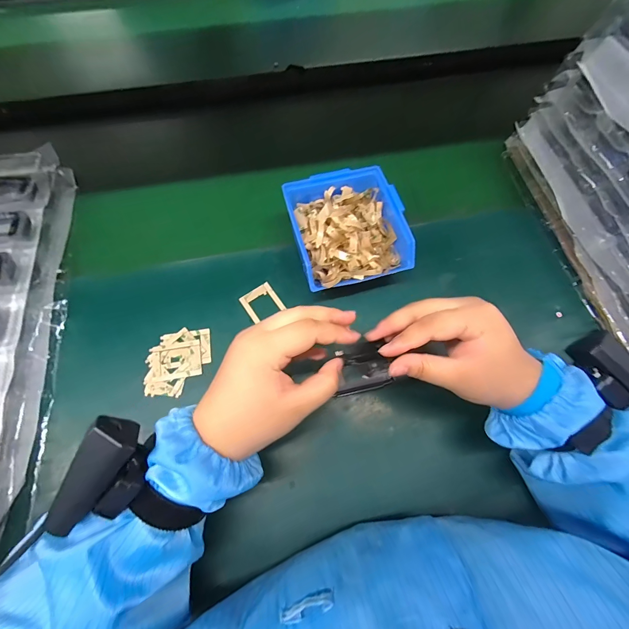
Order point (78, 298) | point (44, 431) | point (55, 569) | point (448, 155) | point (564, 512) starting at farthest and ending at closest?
point (448, 155), point (78, 298), point (44, 431), point (564, 512), point (55, 569)

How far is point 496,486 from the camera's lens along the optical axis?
0.317 meters

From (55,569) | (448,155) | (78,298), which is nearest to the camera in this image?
(55,569)

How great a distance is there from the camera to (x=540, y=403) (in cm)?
24.9

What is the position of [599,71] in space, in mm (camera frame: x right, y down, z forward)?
(292, -248, 324)

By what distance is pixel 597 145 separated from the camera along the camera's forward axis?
1.146 feet

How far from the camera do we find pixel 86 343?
36.0 centimetres

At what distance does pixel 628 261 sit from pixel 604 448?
221mm

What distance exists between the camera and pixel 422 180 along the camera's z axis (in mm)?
665

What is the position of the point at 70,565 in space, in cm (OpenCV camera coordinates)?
(-14.6, 15.1, 18.9)

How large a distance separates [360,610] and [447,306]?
0.216m

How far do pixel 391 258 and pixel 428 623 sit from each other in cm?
31.5

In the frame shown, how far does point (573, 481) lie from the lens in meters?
0.250

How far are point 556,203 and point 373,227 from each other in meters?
0.238

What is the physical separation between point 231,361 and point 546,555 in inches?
10.12

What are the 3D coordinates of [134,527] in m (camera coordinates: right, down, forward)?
(-0.118, 0.140, 0.208)

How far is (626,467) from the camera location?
232mm

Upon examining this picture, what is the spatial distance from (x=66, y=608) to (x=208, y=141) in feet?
2.708

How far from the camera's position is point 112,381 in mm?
348

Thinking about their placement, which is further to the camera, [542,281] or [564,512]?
[542,281]

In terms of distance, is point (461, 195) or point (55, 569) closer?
point (55, 569)

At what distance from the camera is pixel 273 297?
382 mm

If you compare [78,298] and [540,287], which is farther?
[540,287]
